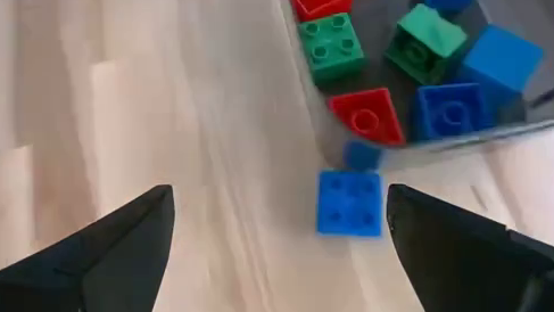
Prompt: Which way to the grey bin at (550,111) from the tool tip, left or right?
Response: right

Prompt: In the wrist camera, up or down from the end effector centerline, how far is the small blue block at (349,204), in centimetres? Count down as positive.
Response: 4.2

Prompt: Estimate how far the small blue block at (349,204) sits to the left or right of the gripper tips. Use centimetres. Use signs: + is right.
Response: 4.0

